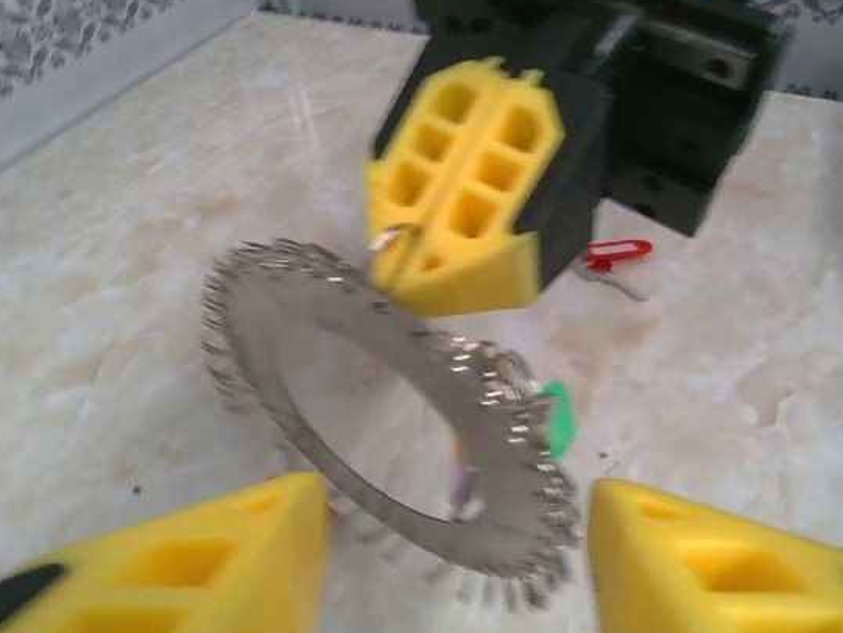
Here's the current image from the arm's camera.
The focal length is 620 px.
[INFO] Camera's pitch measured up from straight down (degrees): 42
